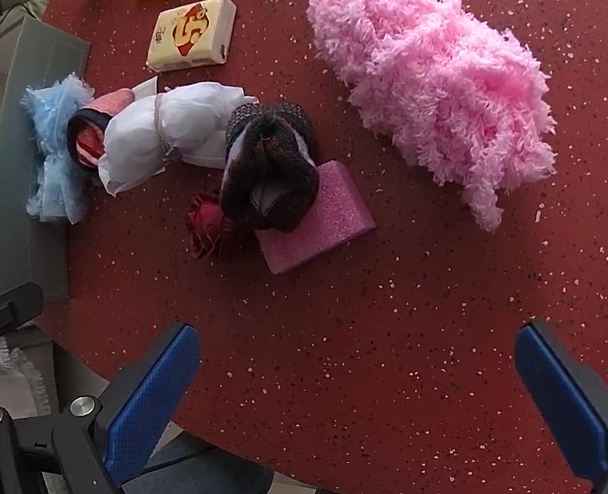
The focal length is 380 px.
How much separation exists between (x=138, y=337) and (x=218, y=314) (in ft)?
0.327

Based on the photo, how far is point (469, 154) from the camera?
0.158 meters

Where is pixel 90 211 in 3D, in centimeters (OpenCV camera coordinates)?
(-21.2, -3.0, 32.5)

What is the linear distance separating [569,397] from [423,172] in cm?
17.3

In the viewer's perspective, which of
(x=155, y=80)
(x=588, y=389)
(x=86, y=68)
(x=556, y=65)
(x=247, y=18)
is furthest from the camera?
(x=86, y=68)

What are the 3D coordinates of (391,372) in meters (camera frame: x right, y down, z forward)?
(0.056, 0.084, 0.236)

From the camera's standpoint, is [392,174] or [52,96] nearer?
[392,174]

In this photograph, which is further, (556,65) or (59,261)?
(59,261)

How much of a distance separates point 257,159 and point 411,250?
11.1 cm

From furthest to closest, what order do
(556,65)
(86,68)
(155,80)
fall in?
(86,68) > (155,80) > (556,65)

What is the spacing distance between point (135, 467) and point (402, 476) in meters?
0.233

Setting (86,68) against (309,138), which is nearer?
(309,138)

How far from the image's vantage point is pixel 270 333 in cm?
26.5

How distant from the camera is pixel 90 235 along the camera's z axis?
0.328 meters

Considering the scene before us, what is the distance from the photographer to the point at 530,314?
20.1cm

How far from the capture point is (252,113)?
0.680ft

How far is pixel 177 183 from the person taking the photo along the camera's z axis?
11.19 inches

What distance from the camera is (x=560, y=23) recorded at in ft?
0.572

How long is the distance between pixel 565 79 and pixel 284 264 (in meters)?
0.219

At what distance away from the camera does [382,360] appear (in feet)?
0.778

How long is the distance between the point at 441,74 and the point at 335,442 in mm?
252

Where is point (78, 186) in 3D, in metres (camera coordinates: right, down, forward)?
(-0.213, -0.051, 0.303)

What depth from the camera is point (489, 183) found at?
154 mm
